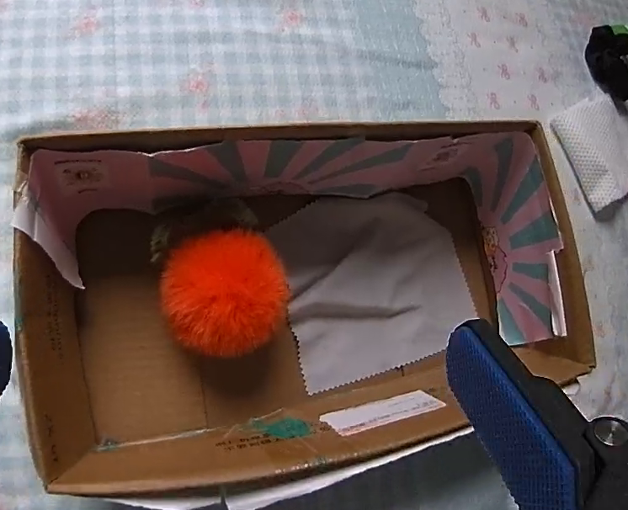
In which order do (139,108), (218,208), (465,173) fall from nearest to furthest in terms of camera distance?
(218,208), (139,108), (465,173)

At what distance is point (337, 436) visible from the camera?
0.263m

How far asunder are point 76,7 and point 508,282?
389mm

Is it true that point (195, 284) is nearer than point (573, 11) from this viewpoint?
Yes

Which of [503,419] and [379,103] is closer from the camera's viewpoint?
[503,419]

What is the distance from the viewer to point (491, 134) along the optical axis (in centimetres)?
31.3

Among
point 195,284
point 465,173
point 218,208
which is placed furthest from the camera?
point 465,173

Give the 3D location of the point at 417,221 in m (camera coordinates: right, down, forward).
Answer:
(0.075, -0.023, 0.372)

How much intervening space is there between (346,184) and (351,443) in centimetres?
16.7

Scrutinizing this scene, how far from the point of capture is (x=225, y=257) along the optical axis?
0.283m

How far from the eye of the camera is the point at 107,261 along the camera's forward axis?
0.310m

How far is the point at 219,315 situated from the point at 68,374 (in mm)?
91

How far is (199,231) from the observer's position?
0.291 metres

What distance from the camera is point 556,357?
319 mm

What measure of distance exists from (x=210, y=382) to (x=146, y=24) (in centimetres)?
26.6

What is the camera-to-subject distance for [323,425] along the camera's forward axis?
0.280 metres

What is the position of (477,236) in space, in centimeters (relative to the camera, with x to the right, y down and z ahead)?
(12.9, -1.2, 39.6)

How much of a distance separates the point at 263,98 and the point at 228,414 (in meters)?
0.225

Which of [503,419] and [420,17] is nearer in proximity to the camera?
[503,419]

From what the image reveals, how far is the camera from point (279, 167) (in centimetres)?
30.2

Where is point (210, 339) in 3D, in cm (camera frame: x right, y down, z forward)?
(-5.6, 4.7, 27.9)

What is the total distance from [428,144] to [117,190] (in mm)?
187

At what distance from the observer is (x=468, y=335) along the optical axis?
11.2 centimetres
